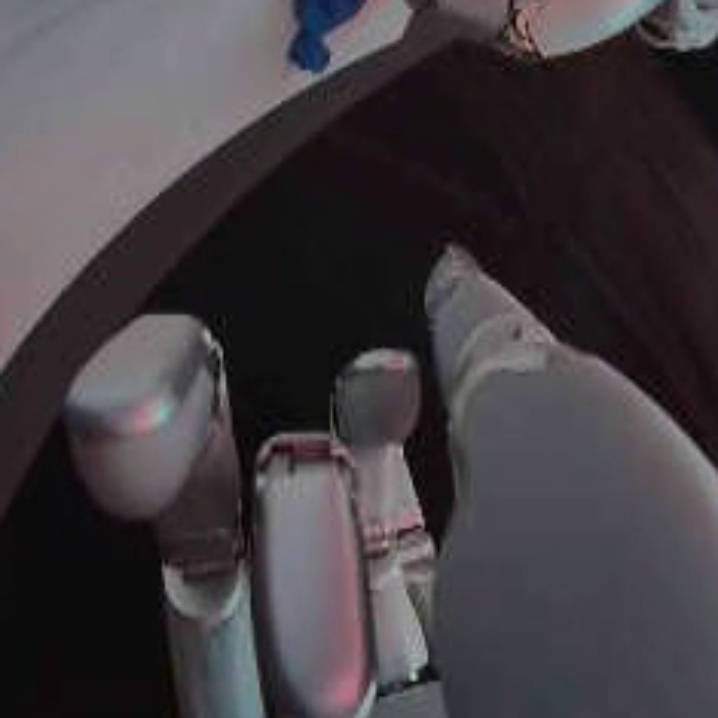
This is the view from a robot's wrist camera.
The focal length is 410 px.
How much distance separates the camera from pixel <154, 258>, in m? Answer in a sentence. From the lens, pixel <154, 258> is about 0.264 m away.
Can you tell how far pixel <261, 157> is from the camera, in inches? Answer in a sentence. Measured from the camera, pixel <261, 157> is 12.8 in away.
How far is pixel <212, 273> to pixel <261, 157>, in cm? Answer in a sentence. The straight-line distance between pixel <212, 273> and pixel <261, 157> is 8.3 cm.
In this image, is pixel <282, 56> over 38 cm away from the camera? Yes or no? No
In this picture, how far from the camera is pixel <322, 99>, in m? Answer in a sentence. The z-distance from the camera to pixel <322, 99> is 0.352 m.
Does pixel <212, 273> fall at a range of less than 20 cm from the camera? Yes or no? No
